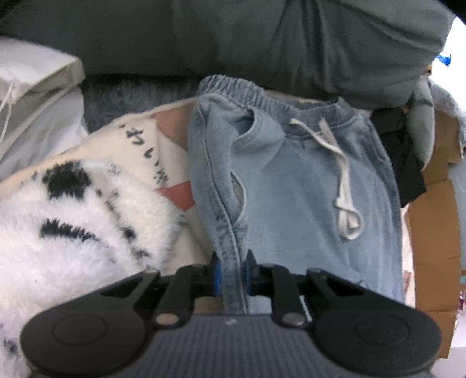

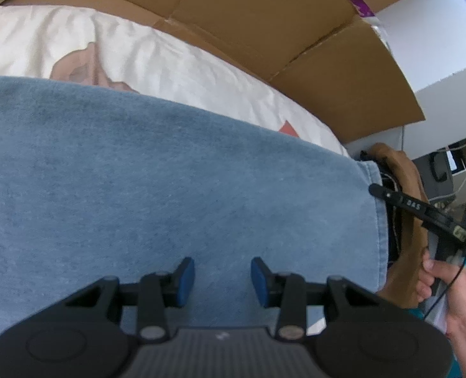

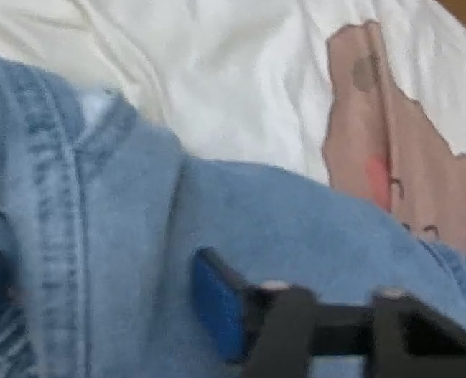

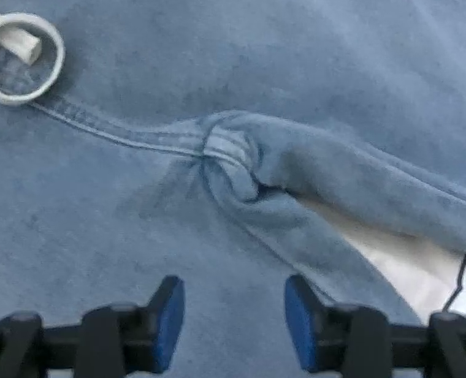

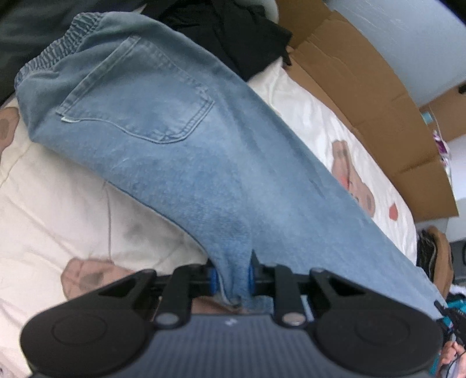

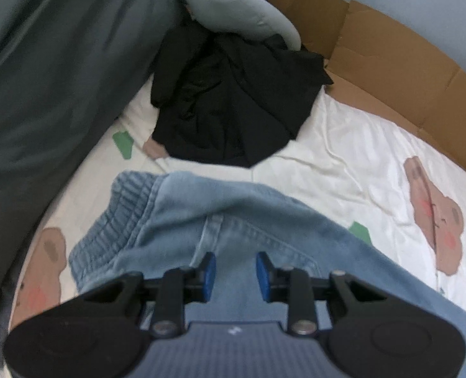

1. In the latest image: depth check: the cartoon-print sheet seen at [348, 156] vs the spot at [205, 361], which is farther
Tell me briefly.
The cartoon-print sheet seen at [348, 156] is the farther one.
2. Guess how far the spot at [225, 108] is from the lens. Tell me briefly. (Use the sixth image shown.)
Roughly 316 mm from the viewpoint.
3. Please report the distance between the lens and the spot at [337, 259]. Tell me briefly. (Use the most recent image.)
I'd estimate 259 mm.
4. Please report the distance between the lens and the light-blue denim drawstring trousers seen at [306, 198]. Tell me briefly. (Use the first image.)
I'd estimate 281 mm.
